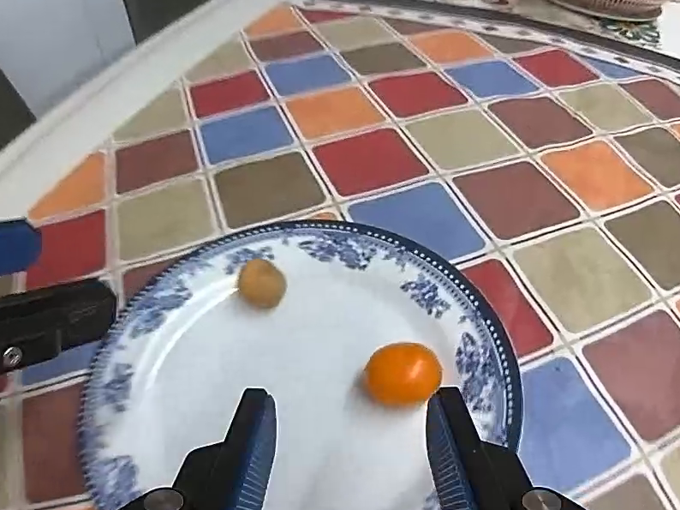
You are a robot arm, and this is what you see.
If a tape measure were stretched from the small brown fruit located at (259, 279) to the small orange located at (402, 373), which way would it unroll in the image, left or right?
right
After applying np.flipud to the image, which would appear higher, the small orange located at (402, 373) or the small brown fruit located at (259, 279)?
the small orange
